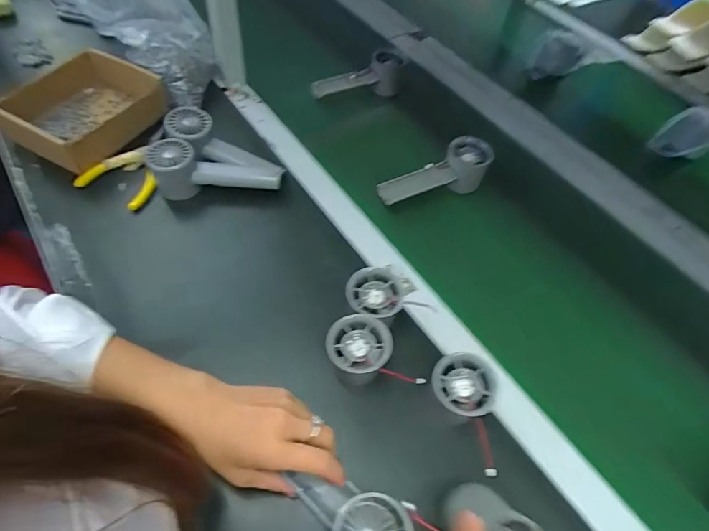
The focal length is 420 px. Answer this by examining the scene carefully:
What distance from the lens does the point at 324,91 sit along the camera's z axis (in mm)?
649

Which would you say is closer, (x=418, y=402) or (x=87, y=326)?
(x=87, y=326)

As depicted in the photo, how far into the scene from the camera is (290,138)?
23.71 inches

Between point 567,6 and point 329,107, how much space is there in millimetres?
757

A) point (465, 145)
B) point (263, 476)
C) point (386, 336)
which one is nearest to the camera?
point (263, 476)

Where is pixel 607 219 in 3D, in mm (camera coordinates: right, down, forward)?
(348, -64, 577)

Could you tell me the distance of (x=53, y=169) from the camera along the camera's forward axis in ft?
1.72

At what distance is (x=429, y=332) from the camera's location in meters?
0.43

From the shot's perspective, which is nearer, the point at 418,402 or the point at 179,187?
the point at 418,402

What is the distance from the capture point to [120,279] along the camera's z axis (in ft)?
1.57

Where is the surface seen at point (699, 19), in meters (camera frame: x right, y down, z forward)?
(0.654, -0.466, 0.795)

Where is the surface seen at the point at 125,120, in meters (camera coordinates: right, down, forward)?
(-0.298, -0.189, 0.546)

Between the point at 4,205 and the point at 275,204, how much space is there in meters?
0.53

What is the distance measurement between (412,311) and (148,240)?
324 mm

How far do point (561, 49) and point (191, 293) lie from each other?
756mm

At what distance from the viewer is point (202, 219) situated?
1.709 ft

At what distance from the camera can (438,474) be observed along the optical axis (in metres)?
0.40

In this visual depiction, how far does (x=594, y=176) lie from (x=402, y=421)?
1.685 ft

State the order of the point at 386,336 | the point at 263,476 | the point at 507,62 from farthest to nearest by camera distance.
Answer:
1. the point at 507,62
2. the point at 386,336
3. the point at 263,476

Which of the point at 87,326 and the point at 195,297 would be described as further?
the point at 195,297

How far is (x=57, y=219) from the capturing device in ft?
1.59

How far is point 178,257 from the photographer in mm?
503

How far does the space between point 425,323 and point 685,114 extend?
23.07 inches
